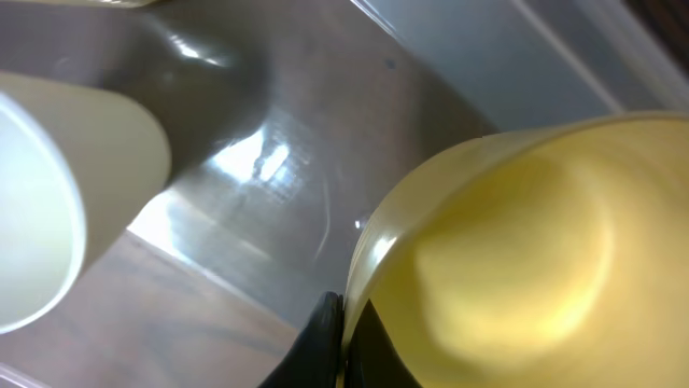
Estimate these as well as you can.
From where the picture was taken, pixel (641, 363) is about 13 cm away.
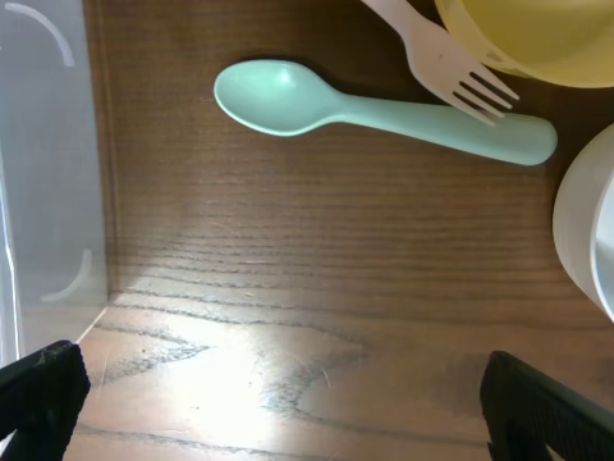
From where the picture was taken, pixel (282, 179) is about 21 cm away.
